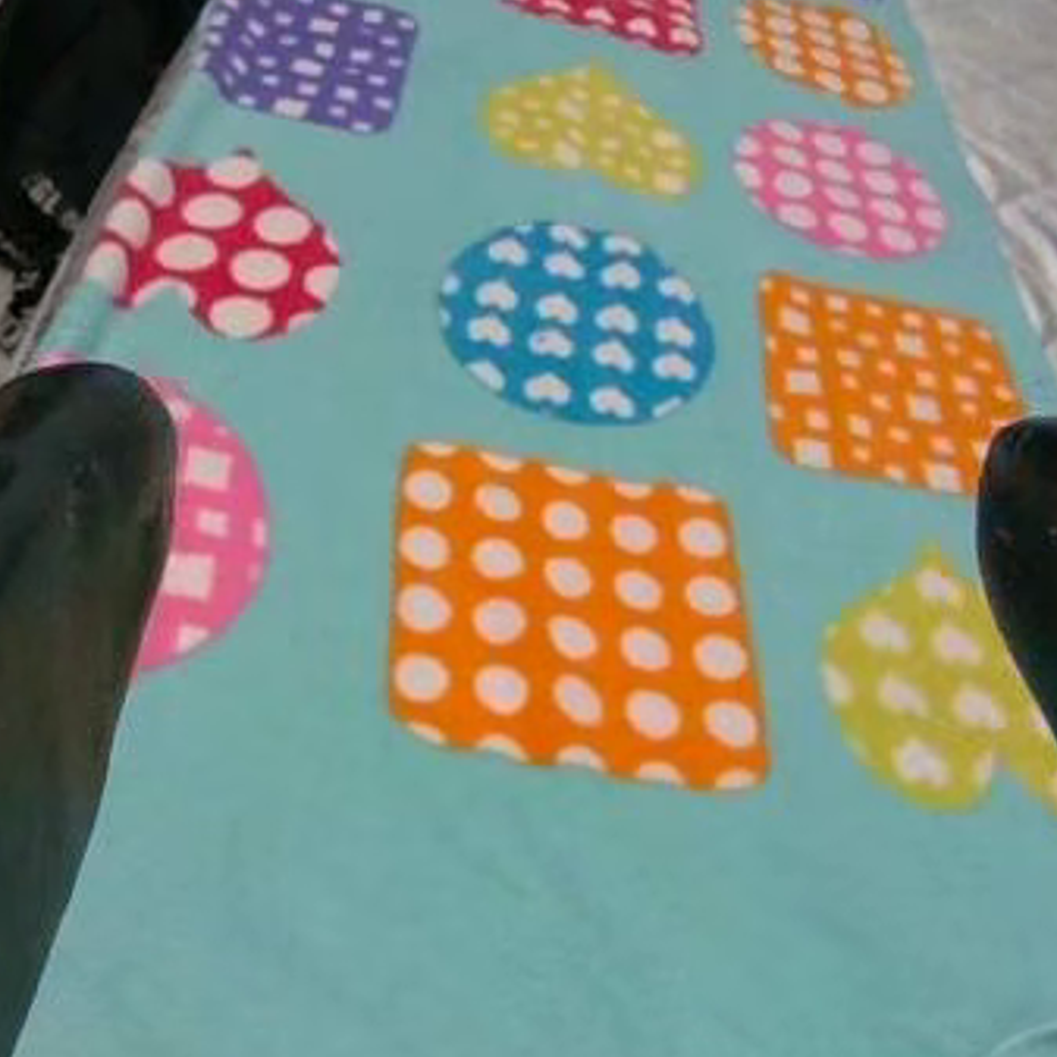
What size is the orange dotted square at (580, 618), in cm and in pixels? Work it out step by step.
True size ≈ 13.4 cm
Opposite edges: (395, 591), (752, 644)
Size in pixels = √((752 - 395)² + (644 - 591)²) = 361 px
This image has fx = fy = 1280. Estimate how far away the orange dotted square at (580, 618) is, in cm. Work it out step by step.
Depth = focal length · true size / size in pixels = 1280 · 13.4 / 361 = 47.5 cm
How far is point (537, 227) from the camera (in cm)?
63.9
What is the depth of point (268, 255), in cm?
57.3
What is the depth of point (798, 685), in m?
0.467
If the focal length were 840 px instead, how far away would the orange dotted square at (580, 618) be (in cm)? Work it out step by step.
Depth = focal length · true size / size in pixels = 840 · 13.4 / 361 = 31.2 cm
